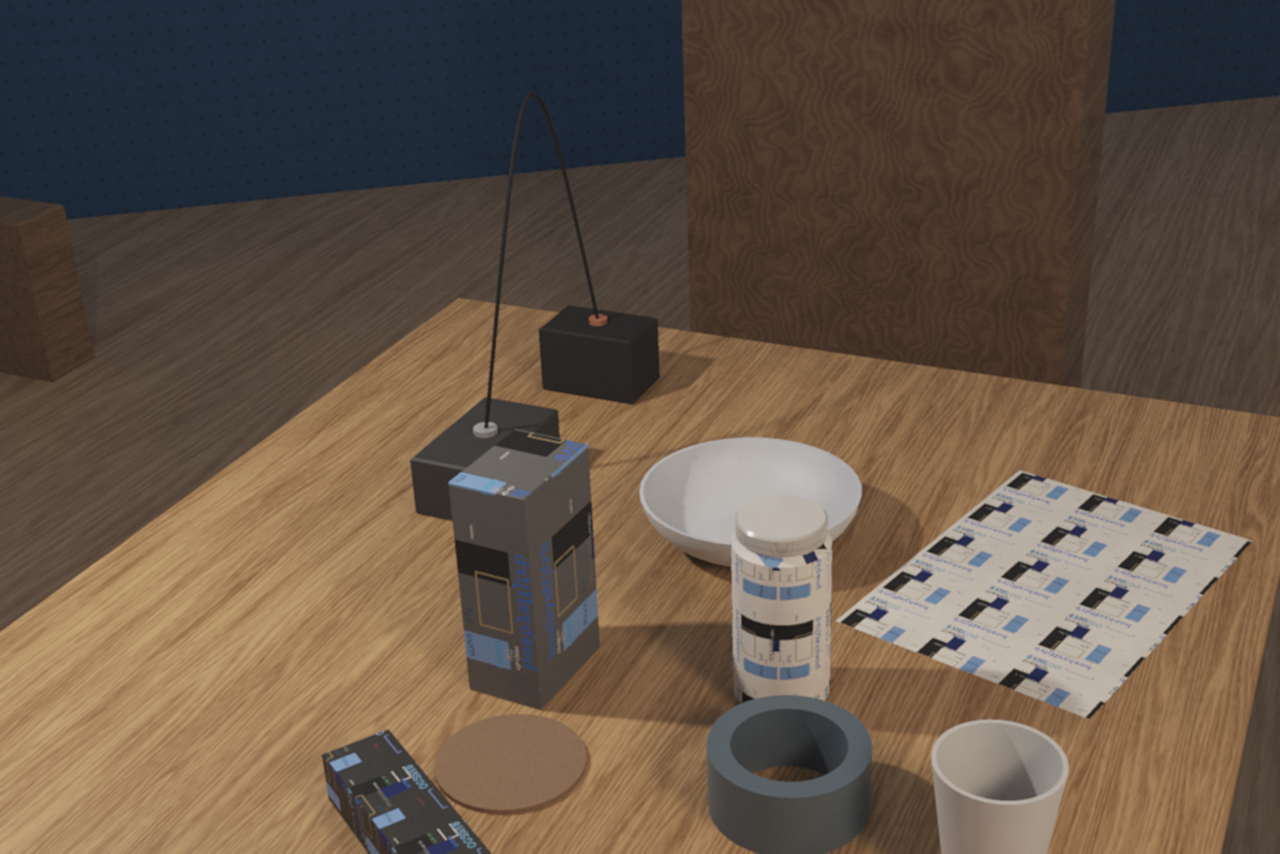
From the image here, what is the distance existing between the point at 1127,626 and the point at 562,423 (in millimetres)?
580

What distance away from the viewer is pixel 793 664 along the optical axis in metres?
1.155

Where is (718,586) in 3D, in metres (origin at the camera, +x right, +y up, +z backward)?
(0.063, -0.127, -1.339)

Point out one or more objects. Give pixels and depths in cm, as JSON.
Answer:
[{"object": "box", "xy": [526, 566], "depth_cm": 114.7}, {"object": "bowl", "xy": [738, 477], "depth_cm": 146.0}]

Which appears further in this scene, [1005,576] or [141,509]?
[141,509]

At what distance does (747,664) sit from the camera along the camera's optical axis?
1.168m

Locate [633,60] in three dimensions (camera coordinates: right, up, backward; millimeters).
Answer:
(-16, 919, -4205)

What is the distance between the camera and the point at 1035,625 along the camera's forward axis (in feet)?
4.177

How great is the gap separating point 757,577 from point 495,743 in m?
0.217

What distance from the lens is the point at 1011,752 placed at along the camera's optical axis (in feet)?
3.346

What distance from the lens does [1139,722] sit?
3.816 feet

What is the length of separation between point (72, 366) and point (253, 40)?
1090mm

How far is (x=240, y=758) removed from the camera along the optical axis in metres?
1.165

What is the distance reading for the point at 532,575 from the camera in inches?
45.34

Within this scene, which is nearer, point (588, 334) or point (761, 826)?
point (761, 826)

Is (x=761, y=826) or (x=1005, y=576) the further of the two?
(x=1005, y=576)

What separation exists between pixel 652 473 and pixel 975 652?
320mm

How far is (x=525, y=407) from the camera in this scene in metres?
1.515
